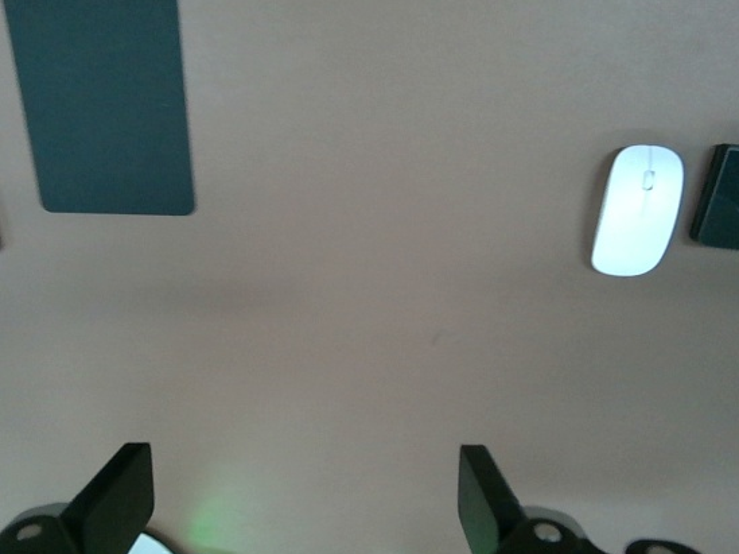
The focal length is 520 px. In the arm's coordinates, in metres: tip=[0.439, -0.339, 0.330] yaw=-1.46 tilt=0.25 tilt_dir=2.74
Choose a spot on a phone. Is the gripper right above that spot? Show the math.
Phone: pixel (731, 197)
Where the gripper would land: (371, 233)
Offset right in the picture ≈ 0.296 m
Offset up in the picture ≈ 0.038 m
Picture right, in the arm's axes = (cos(yaw), sin(yaw)) = (cos(-1.46), sin(-1.46)) = (0.111, -0.994)
Picture up, in the arm's axes = (-sin(yaw), cos(yaw)) = (0.994, 0.111)
Move = offset right × picture right + offset up × picture up = 0.296 × (0.111, -0.994) + 0.038 × (0.994, 0.111) = (0.071, -0.290) m
Goal = tip + move = (0.439, -0.339) + (0.071, -0.290) = (0.510, -0.629) m
Distance to move = √(0.071² + (-0.290)²) = 0.299 m
Lined up (within 0.02 m)? 0.299 ≥ 0.02, so no
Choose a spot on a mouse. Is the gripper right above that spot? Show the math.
Mouse: pixel (640, 209)
Where the gripper would land: (371, 233)
Offset right in the picture ≈ 0.222 m
Offset up in the picture ≈ 0.029 m
Picture right, in the arm's axes = (cos(yaw), sin(yaw)) = (cos(-1.46), sin(-1.46)) = (0.111, -0.994)
Picture up, in the arm's axes = (-sin(yaw), cos(yaw)) = (0.994, 0.111)
Move = offset right × picture right + offset up × picture up = 0.222 × (0.111, -0.994) + 0.029 × (0.994, 0.111) = (0.053, -0.217) m
Goal = tip + move = (0.439, -0.339) + (0.053, -0.217) = (0.492, -0.556) m
Distance to move = √(0.053² + (-0.217)²) = 0.223 m
Lined up (within 0.02 m)? 0.223 ≥ 0.02, so no
